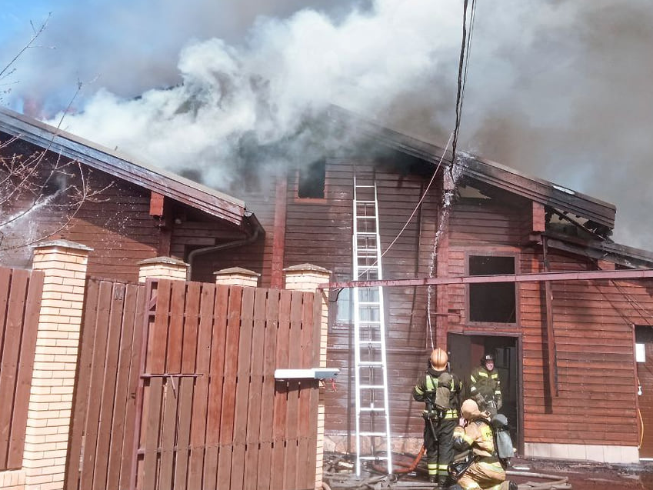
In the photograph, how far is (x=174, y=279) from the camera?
553cm

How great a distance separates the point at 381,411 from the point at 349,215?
3486 millimetres

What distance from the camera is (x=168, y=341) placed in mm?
4971

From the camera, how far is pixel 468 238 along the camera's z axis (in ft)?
31.4

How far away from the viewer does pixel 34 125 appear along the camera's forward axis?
8644 mm

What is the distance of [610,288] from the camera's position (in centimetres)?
923

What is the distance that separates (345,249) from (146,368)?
5.28 metres

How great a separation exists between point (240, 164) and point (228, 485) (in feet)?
21.3

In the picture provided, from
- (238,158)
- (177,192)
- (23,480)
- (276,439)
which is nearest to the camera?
(23,480)

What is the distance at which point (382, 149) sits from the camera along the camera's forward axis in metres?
9.95

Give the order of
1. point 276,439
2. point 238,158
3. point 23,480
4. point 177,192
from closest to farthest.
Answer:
point 23,480 → point 276,439 → point 177,192 → point 238,158

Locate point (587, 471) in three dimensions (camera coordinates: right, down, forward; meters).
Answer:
(3.89, 3.38, 7.93)

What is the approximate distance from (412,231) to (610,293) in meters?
3.56

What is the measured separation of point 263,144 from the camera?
1031cm

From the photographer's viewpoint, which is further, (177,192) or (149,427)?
(177,192)

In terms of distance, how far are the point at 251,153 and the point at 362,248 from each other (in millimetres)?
2946

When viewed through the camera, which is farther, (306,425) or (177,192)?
(177,192)

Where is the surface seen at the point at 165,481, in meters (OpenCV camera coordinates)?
(-1.42, 2.10, 4.79)

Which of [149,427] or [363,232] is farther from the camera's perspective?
[363,232]

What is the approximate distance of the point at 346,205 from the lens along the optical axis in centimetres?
992

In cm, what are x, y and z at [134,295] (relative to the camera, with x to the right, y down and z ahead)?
(-191, 50, 540)

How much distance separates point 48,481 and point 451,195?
731 cm

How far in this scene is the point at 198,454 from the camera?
16.4ft
